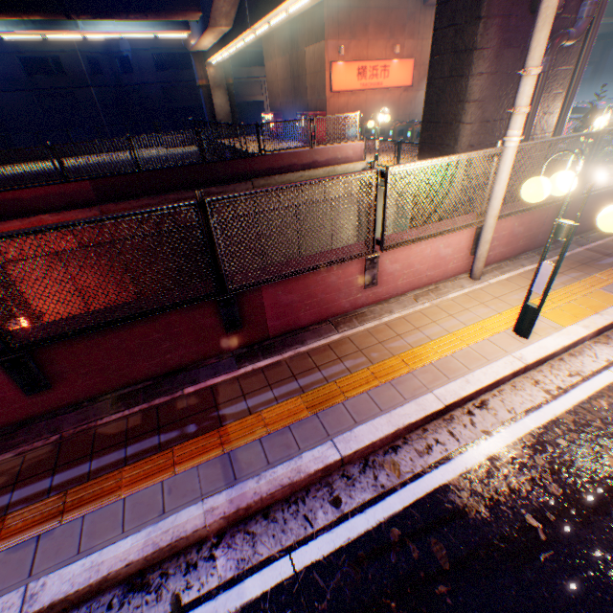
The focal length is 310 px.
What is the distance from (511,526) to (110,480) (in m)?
3.83

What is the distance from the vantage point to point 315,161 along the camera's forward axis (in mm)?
14586

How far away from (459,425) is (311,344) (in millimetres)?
2156

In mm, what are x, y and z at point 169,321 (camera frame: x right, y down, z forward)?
(-1745, 188, 3891)

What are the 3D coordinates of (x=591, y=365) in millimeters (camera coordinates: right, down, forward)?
(3875, 801, 4168)

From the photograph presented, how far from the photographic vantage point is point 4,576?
8.21 feet

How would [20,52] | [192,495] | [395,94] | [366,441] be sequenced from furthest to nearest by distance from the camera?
1. [20,52]
2. [395,94]
3. [366,441]
4. [192,495]

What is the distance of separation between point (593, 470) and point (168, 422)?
4.55 metres

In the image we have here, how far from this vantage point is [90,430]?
3.61 metres

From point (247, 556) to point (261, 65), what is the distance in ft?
163

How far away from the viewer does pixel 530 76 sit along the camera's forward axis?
13.3ft

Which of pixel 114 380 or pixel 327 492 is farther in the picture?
pixel 114 380

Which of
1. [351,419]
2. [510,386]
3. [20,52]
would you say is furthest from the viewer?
[20,52]

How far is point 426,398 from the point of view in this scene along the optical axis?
366 cm

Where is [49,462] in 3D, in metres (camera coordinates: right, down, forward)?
(-2.78, 1.68, 3.31)

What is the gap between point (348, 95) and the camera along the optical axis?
70.1ft

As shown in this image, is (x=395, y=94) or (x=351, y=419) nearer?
(x=351, y=419)

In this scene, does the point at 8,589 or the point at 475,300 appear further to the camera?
the point at 475,300

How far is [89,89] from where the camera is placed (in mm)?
33406

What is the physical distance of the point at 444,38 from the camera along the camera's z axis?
6051mm

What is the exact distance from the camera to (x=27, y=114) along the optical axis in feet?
106

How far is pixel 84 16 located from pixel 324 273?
80.1 feet

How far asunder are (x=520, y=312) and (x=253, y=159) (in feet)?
40.6
